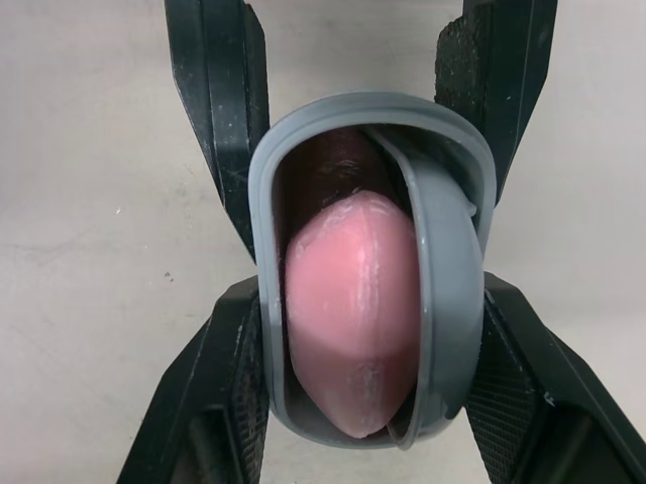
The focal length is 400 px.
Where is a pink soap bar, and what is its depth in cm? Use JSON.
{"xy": [350, 267], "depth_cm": 5.9}
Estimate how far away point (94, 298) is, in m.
0.162
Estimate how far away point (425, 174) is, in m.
0.066
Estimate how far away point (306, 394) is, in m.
0.077
